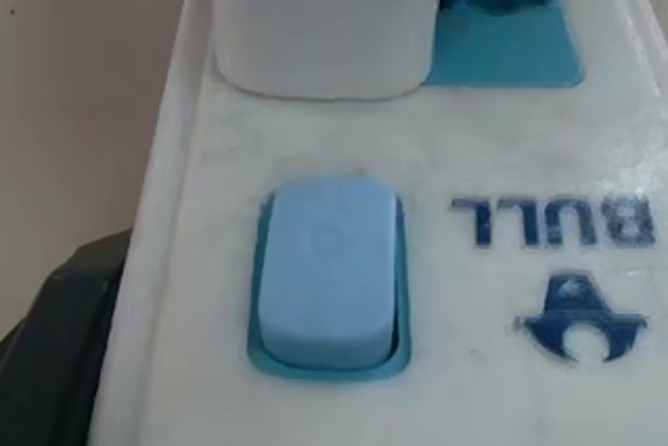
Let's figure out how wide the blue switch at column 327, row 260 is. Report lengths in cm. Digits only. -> 1.1
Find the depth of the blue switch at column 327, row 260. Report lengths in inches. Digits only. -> 2.8
